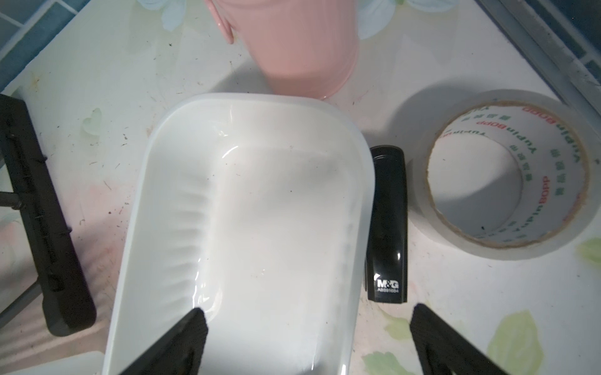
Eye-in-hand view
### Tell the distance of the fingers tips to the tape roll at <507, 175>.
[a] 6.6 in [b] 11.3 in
[a]

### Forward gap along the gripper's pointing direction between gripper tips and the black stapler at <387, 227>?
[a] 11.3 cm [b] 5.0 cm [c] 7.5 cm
[b]

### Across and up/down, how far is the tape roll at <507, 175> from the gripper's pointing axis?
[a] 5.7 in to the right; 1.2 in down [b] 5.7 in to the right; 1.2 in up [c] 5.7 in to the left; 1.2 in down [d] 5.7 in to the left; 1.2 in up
[b]

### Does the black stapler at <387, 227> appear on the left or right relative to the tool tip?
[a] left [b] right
[b]

